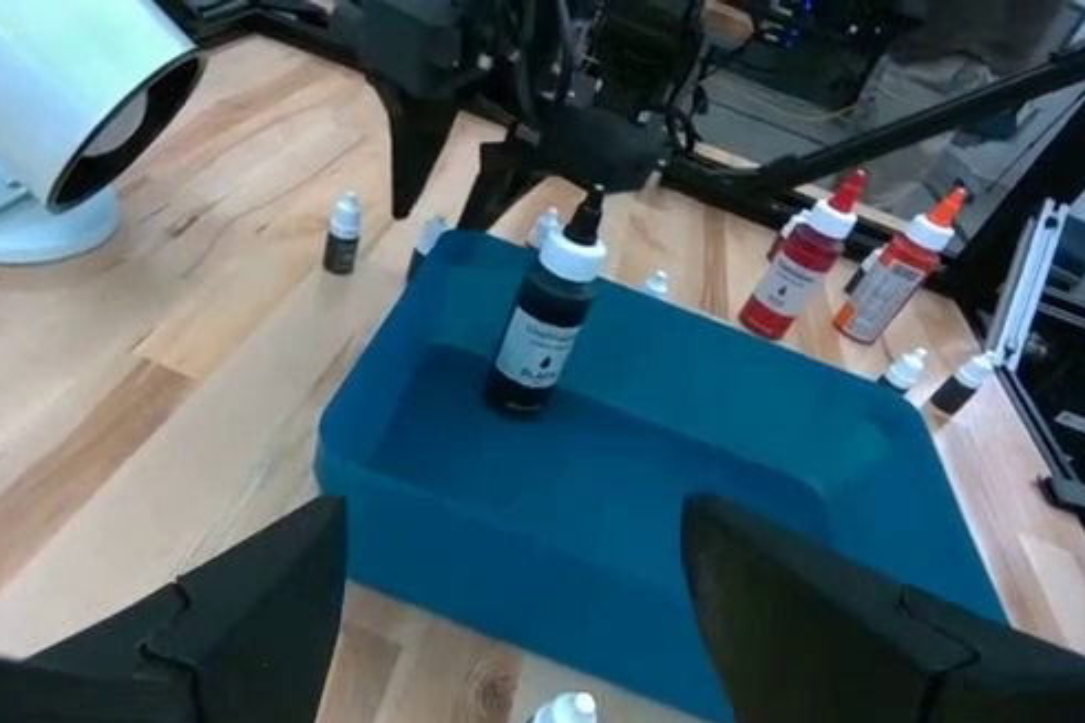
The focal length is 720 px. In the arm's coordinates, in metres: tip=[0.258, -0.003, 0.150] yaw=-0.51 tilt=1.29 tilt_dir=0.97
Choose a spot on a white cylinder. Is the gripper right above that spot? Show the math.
White cylinder: at (32, 111)
Going straight down, the gripper lands: below the image
Gap right in the image ≈ -0.183 m
Gap up in the image ≈ 0.241 m
Image right, in the arm's axes = (cos(yaw), sin(yaw)) = (cos(-0.51), sin(-0.51)) = (0.873, -0.488)
Image up, in the arm's axes = (-sin(yaw), cos(yaw)) = (0.488, 0.873)
Move = gap right × image right + gap up × image up = -0.183 × (0.873, -0.488) + 0.241 × (0.488, 0.873) = (-0.042, 0.300) m
Goal = tip + move = (0.258, -0.003) + (-0.042, 0.300) = (0.216, 0.297) m
Distance to move = √((-0.042)² + 0.300²) = 0.303 m
Lined up (within 0.02 m)? 0.303 ≥ 0.02, so no
